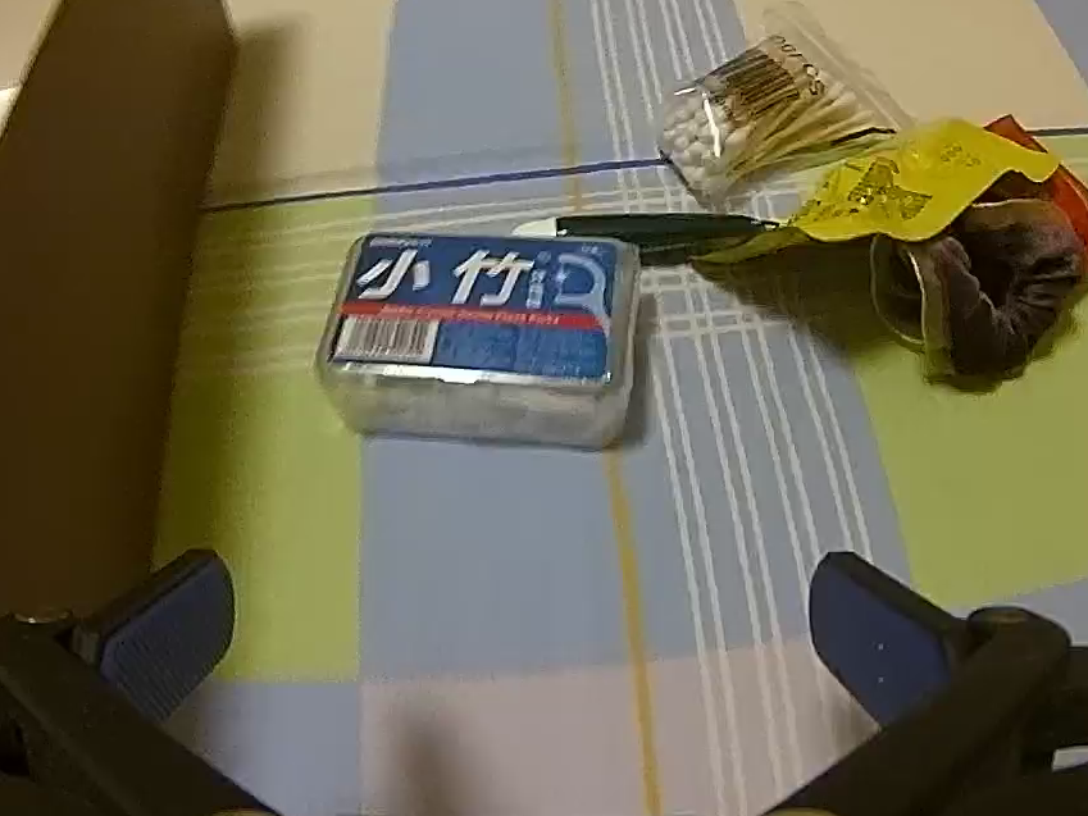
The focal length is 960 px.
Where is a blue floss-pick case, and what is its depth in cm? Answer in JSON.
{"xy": [485, 336], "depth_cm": 25.8}
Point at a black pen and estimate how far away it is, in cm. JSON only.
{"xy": [658, 227], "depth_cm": 30.0}
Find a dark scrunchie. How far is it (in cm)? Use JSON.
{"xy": [991, 297], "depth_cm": 26.2}
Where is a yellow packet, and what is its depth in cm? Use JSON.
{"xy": [907, 182], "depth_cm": 26.7}
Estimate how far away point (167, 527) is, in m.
0.26
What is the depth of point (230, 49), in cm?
37.4
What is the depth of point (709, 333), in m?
0.29
